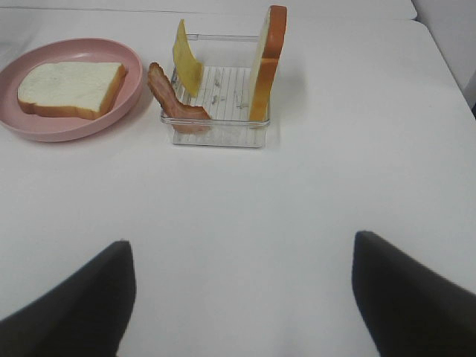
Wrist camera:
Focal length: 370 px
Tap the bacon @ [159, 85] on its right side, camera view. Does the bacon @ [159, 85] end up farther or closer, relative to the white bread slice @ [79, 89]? closer
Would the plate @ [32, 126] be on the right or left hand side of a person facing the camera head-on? right
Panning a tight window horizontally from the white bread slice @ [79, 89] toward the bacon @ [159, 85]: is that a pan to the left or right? right
